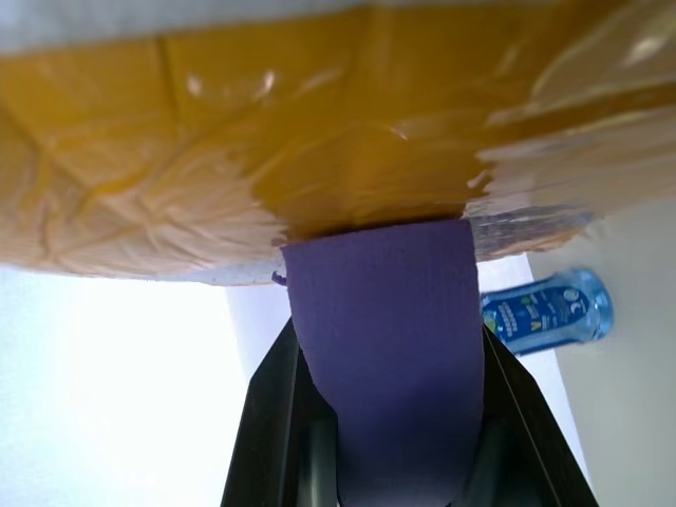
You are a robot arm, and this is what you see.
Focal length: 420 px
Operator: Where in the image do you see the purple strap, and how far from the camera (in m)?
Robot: (380, 317), 0.06 m
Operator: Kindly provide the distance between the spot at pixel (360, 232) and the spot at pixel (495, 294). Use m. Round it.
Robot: 0.36 m
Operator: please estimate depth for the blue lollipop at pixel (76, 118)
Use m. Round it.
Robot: I can't tell, because I don't see any blue lollipop.
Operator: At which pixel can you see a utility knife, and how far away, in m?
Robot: I can't tell, because I don't see any utility knife.
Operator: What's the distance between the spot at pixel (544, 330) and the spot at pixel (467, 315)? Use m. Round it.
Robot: 0.36 m
